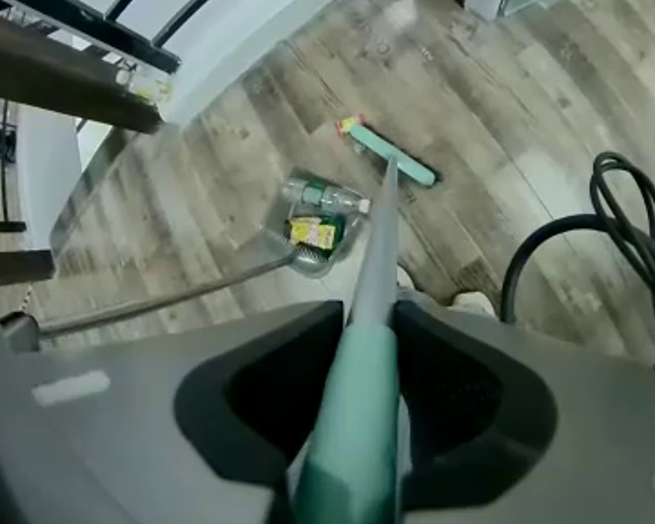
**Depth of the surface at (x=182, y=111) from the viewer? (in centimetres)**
79.1 centimetres

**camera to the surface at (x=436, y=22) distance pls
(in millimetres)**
517 millimetres

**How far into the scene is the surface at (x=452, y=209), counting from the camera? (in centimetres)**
62.5 centimetres

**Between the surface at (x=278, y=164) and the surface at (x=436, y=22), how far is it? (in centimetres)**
61.6 centimetres

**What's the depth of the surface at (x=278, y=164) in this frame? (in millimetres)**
759 millimetres

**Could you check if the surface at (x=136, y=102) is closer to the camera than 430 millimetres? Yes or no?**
no

